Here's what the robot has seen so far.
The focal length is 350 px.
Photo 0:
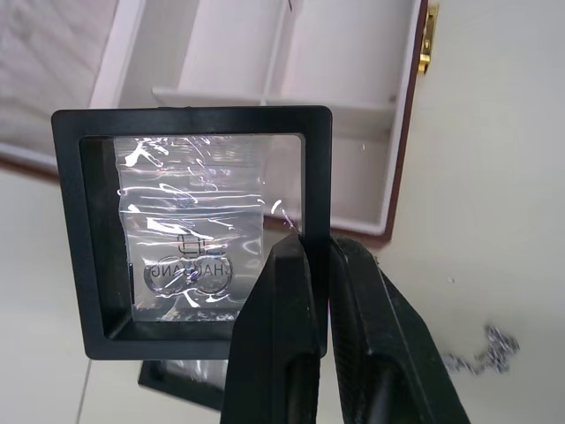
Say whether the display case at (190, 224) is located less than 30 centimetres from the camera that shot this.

yes

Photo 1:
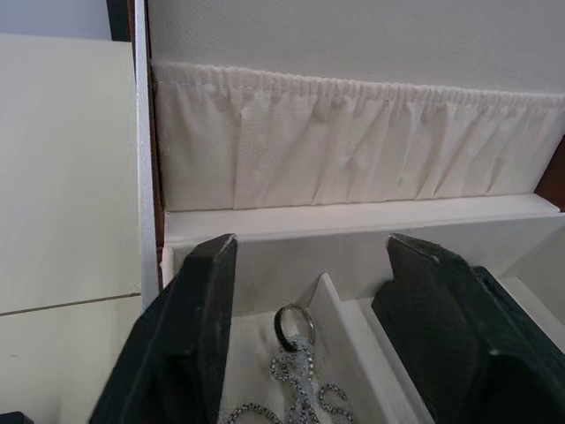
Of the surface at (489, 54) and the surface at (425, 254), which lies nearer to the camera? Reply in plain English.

Closer: the surface at (425, 254)

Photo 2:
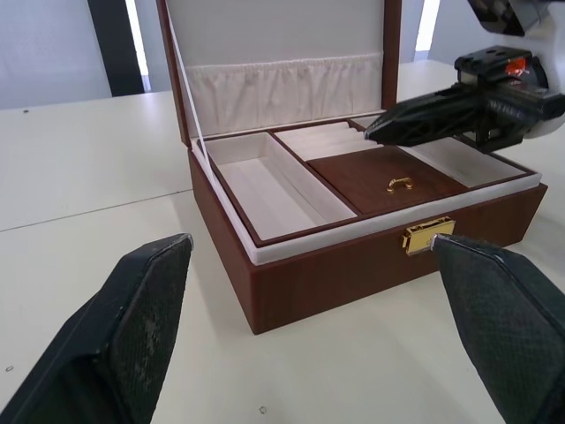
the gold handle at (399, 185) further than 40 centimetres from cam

no

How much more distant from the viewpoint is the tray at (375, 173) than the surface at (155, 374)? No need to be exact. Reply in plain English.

Looks like 17 centimetres.

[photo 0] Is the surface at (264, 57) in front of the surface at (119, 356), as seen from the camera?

no

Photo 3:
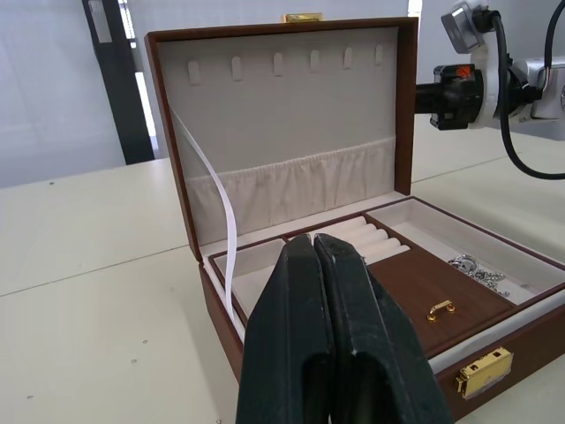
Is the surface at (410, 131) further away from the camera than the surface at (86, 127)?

no

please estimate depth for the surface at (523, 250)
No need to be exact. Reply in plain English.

I'd estimate 27 centimetres.

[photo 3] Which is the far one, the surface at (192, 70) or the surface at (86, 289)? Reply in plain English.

The farther one is the surface at (86, 289).

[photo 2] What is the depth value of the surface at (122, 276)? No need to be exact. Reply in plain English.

The camera is 7 centimetres from the surface at (122, 276).

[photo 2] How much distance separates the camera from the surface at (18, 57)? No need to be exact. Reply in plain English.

Looks like 69 centimetres.

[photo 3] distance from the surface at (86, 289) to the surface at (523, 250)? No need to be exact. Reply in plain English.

40 centimetres or so.

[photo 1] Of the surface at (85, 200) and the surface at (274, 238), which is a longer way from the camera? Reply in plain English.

The surface at (85, 200).

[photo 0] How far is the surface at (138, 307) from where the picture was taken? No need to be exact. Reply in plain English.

That's 11 centimetres.

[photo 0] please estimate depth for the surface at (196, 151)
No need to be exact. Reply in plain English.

I'd estimate 10 centimetres.

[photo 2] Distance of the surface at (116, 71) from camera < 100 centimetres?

yes

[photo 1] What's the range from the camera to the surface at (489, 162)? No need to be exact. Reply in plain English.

Depth: 18 centimetres.

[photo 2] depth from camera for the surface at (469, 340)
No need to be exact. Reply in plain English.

Approximately 8 centimetres.

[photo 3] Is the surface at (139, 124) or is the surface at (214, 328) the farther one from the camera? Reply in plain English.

The surface at (139, 124) is further away.

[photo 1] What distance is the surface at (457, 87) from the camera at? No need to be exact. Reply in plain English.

Depth: 16 centimetres.

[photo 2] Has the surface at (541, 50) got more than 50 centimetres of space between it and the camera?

no

